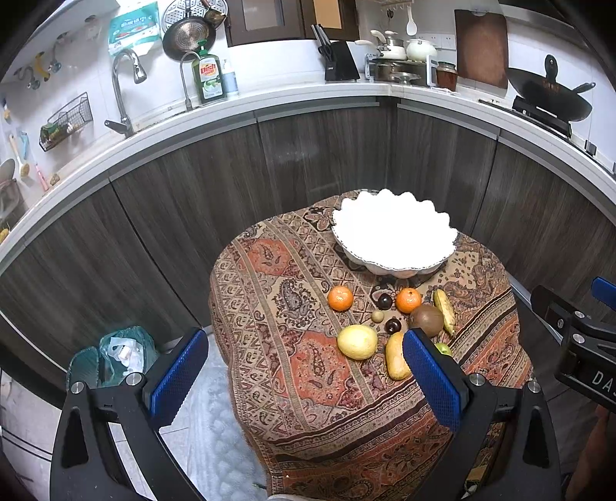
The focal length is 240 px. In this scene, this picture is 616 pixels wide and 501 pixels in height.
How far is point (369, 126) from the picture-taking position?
2.117ft

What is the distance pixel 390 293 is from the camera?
0.433m

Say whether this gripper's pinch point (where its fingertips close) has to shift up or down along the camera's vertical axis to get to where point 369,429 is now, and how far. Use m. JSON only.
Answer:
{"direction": "down", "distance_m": 0.200}

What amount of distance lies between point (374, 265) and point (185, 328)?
29.82 inches

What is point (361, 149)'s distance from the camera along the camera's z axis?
27.13 inches

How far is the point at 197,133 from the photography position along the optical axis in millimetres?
454

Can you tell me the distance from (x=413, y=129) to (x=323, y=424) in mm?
761

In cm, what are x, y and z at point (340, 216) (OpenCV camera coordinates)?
(8.1, -10.4, 53.5)

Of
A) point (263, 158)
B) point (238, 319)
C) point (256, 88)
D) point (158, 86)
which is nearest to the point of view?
point (238, 319)

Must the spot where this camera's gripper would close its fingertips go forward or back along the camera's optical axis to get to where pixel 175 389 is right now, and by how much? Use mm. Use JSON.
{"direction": "back", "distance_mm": 60}

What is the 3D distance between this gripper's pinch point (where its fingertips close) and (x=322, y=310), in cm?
30.0

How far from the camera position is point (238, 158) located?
54.6 cm

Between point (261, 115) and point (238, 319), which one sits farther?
point (261, 115)

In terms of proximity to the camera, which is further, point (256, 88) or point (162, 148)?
point (256, 88)

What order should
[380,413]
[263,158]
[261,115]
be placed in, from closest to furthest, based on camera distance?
[380,413] < [261,115] < [263,158]

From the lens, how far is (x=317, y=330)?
0.390 meters

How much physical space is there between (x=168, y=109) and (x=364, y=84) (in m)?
0.791

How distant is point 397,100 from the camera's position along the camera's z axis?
572mm

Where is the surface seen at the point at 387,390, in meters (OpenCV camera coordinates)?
(0.122, 0.193, 0.300)

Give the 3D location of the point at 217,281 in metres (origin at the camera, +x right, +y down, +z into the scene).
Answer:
(-0.193, 0.045, 0.493)

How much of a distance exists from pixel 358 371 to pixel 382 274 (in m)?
0.185

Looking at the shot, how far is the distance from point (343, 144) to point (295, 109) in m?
0.194

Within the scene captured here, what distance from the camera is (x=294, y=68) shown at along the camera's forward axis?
0.856 meters

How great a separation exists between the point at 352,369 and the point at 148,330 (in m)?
0.782

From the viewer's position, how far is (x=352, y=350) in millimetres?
324

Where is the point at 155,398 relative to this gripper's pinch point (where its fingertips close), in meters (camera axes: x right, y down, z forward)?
(-0.049, 0.011, -0.073)

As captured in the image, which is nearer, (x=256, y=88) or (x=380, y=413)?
(x=380, y=413)
